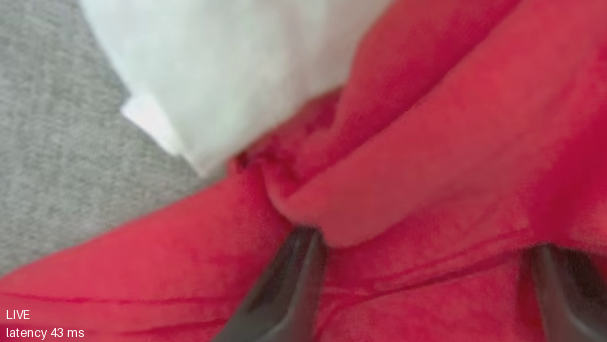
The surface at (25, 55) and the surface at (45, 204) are 26 mm apart.
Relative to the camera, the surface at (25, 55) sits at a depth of 100 mm.
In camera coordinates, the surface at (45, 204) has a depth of 104 mm.
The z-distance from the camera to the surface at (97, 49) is 97 mm.
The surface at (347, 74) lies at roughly 93 mm from the camera.
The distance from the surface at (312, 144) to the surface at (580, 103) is 47 mm.
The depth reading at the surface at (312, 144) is 95 mm.
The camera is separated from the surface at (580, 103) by 82 mm.
